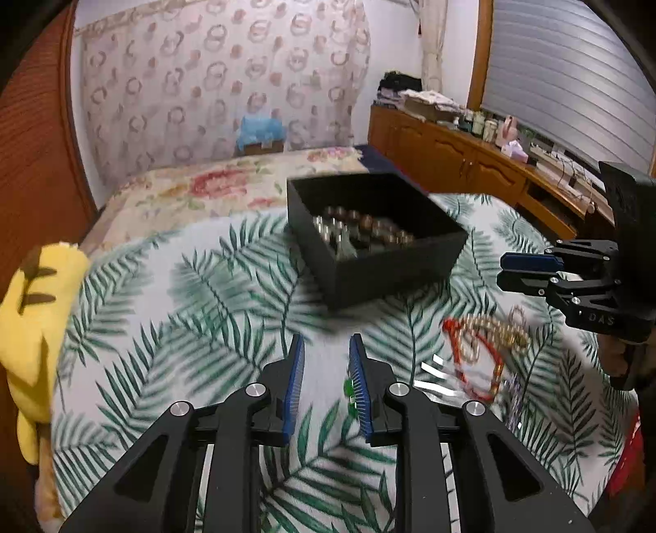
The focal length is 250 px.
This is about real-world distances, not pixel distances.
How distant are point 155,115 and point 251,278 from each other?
196.7 cm

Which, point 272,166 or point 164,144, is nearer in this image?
point 272,166

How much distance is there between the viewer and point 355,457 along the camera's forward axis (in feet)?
0.40

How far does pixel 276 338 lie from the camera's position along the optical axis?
0.18 metres

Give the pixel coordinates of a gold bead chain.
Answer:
[492, 332]

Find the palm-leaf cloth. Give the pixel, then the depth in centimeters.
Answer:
[197, 312], 18.5 centimeters

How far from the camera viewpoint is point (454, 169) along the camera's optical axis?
1.33 m

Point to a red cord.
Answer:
(472, 361)

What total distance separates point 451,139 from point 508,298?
4.906 ft

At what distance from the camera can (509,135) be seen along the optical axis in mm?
1053

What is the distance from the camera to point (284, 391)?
0.07m

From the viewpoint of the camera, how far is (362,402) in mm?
77

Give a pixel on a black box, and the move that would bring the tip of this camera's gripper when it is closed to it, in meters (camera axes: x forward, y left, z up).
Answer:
[381,250], offset (0.032, -0.036, 0.053)

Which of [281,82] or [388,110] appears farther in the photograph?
[388,110]

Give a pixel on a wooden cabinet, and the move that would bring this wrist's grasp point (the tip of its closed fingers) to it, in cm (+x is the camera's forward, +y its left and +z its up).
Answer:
(472, 164), offset (106.4, -84.6, 70.6)

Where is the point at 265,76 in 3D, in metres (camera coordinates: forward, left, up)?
(1.396, 0.471, 1.524)

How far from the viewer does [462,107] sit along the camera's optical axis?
1.32 meters

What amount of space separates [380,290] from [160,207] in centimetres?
97.3

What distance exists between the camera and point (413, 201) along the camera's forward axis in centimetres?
25.0

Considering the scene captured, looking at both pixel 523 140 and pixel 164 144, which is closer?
pixel 523 140

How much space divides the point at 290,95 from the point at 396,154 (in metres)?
0.97

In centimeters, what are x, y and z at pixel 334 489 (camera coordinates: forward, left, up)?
(10.7, -0.4, -12.0)

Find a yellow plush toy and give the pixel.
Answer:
(37, 312)
